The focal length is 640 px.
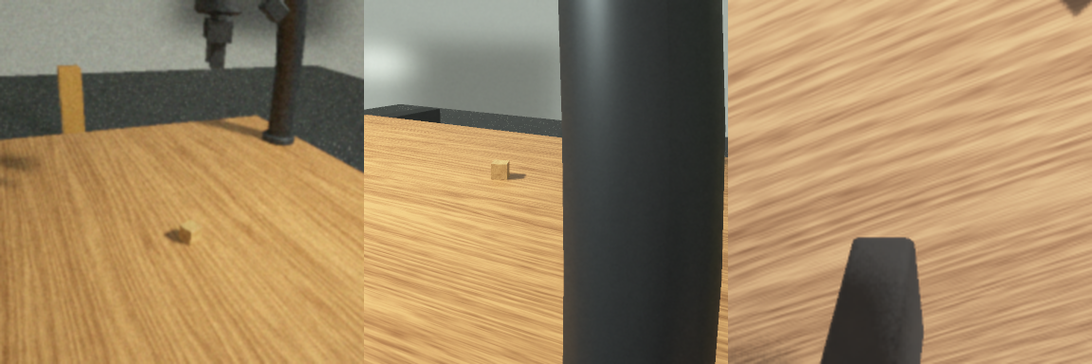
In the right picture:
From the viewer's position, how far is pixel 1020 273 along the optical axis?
1.519 feet

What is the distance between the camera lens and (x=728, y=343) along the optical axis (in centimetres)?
52.9

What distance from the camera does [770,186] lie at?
0.433 metres

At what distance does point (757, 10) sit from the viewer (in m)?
0.364

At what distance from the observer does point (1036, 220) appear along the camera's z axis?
43.3 centimetres

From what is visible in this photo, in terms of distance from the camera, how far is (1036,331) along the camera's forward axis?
49.9 centimetres

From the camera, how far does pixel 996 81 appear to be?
37.6cm

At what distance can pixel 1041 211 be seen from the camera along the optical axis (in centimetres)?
42.8

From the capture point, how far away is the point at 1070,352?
20.12 inches
